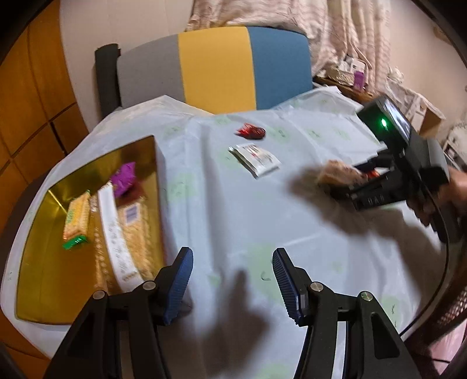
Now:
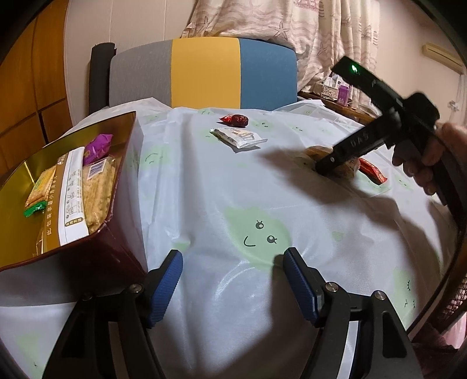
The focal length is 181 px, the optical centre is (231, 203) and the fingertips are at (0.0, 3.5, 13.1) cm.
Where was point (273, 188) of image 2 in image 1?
[289, 221]
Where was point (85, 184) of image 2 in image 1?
[125, 231]
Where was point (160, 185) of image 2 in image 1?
[191, 222]
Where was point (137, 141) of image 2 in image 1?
[161, 172]
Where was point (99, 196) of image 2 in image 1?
[142, 245]
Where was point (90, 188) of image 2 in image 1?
[131, 236]
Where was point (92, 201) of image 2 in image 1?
[138, 252]
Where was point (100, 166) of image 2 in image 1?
[135, 212]
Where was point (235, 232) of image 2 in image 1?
[255, 267]
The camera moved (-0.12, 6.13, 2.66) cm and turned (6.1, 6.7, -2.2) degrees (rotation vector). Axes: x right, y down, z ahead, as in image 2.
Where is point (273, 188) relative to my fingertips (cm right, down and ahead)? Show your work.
In image 1: (289, 221)
Lens distortion: small
Without the rotation = (289, 221) rotated by (-6.1, -6.7, 2.2) degrees = (266, 242)
Disparity in y = 242 - 188 = 54 px
Pixels from centre = 242 - 203 = 39 px
Depth = (focal length * move down - pixels from centre * move ahead) / disparity = (181 * 6.13 - 39 * 2.66) / 54 = (1109.53 - 103.74) / 54 = 1005.79 / 54 = 18.6 cm
Right of the camera = (x - centre x) * depth / focal length = (273 - 231) * 18.6 / 181 = 4.3 cm
Down from the camera = (y - centre y) * depth / focal length = (188 - 203) * 18.6 / 181 = -1.5 cm
From the fingertips = (right, down, depth) - fingertips = (4.3, -1.5, 18.6) - (0.0, 3.5, 13.1) = (4.3, -5.0, 5.5) cm
Would the fingertips close on that exact spot? no
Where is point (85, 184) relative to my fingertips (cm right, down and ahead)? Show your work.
In image 1: (125, 231)
Lens distortion: too large to triangulate
Estimated depth ≈ 12.5 cm
Right of the camera ≈ -13.5 cm
Down from the camera ≈ -1.8 cm
From the fingertips = (right, down, depth) - fingertips = (-13.5, -1.8, 12.5) - (0.0, 3.5, 13.1) = (-13.5, -5.3, -0.6) cm
Would the fingertips close on that exact spot? no
